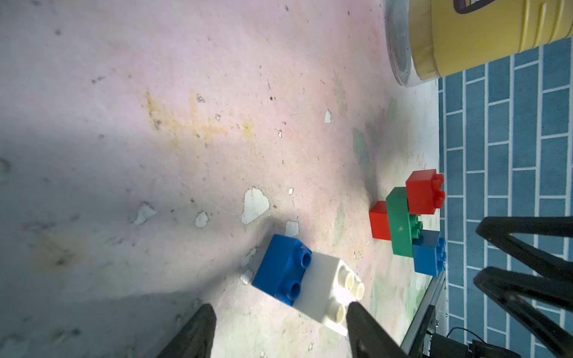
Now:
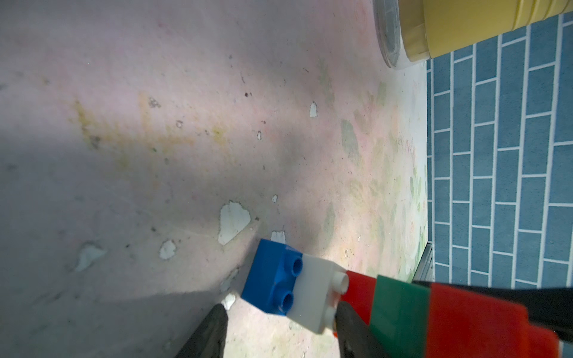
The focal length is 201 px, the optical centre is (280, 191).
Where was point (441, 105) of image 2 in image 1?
[454, 124]
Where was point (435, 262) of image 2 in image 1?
[448, 283]
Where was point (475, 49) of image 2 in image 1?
[487, 72]
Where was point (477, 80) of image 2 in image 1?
[490, 100]
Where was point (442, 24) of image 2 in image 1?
[449, 45]
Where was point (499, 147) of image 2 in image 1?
[514, 166]
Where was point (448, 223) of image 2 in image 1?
[462, 242]
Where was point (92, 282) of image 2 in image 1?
[144, 235]
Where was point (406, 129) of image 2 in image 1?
[417, 143]
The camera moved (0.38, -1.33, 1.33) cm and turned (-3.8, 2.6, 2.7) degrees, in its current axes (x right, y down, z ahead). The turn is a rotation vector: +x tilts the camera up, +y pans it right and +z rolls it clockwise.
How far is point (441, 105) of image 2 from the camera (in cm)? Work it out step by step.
Match in image 1: (454, 124)
Lens distortion: small
With the camera's turn undone = (454, 124) rotated by (3.8, -2.6, -2.7) degrees = (439, 104)
Disparity in x = 439 - 441 = -2 px, too small to triangulate
Depth ≈ 55.0 cm
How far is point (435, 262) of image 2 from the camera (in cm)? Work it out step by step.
Match in image 1: (448, 283)
Lens distortion: small, but non-square pixels can throw off triangulation
Depth ≈ 63.8 cm
